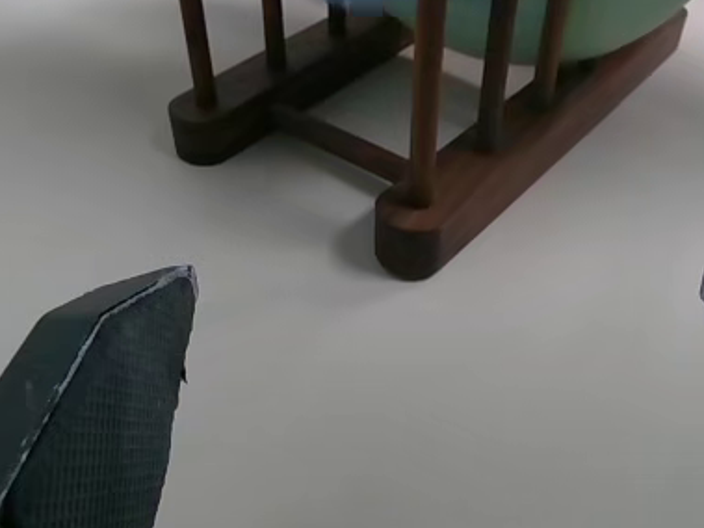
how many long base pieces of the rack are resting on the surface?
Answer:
there are two long base pieces.
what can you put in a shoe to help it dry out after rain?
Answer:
crumpled newspaper
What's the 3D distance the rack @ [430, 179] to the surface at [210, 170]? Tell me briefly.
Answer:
About 9.3 centimetres.
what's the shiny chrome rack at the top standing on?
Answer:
the rack isn't chrome, it's dark brown wood, and it's standing on a pale surface.
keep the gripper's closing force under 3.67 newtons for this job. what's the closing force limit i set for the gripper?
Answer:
the limit is 3.67 newtons.
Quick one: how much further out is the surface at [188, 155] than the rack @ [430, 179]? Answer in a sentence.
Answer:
My estimate is 5.3 centimetres.
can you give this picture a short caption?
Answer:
dish rack seen from the gripper
